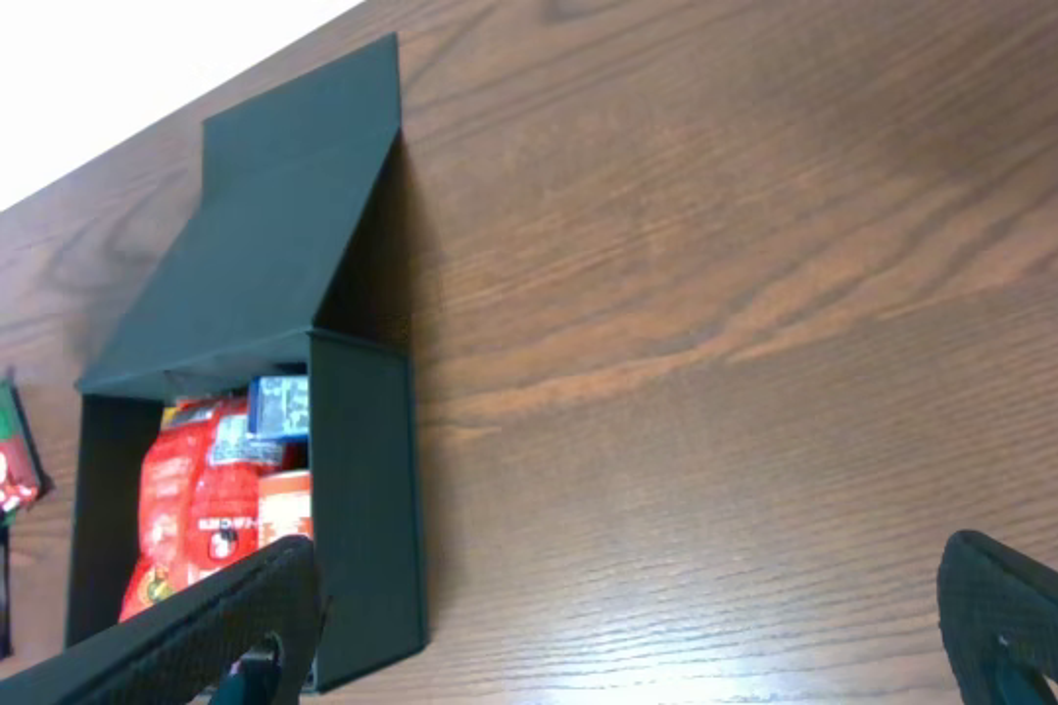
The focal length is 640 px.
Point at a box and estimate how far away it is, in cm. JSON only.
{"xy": [238, 316], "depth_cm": 37.4}
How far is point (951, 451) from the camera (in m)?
0.288
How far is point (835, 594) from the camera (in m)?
0.295
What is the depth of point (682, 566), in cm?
32.3
